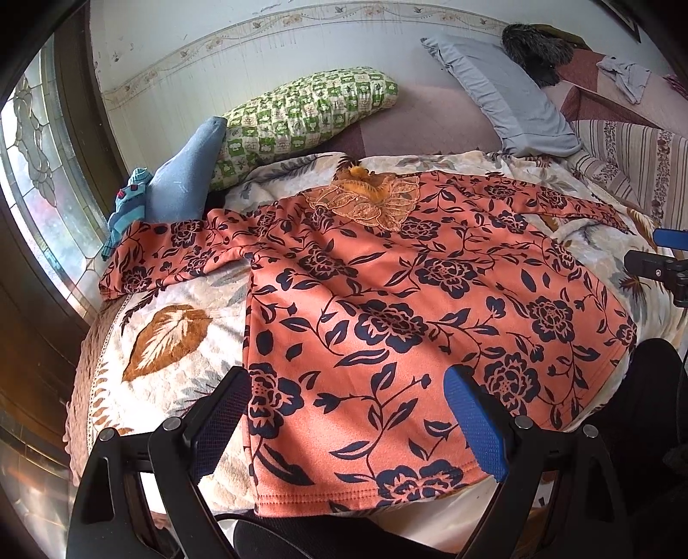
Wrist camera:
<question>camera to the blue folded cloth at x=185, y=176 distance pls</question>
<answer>~19.4 in.</answer>
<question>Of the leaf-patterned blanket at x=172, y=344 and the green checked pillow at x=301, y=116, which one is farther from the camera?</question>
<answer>The green checked pillow.</answer>
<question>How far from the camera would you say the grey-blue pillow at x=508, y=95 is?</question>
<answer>~21.6 in.</answer>
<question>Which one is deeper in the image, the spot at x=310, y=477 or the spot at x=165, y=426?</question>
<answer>The spot at x=310, y=477.</answer>
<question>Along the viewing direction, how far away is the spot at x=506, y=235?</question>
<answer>~15.4 in.</answer>
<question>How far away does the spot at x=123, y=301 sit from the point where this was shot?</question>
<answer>~16.3 in.</answer>
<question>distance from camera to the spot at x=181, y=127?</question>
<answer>~29.3 in.</answer>
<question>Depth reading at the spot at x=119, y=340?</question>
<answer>~13.1 in.</answer>
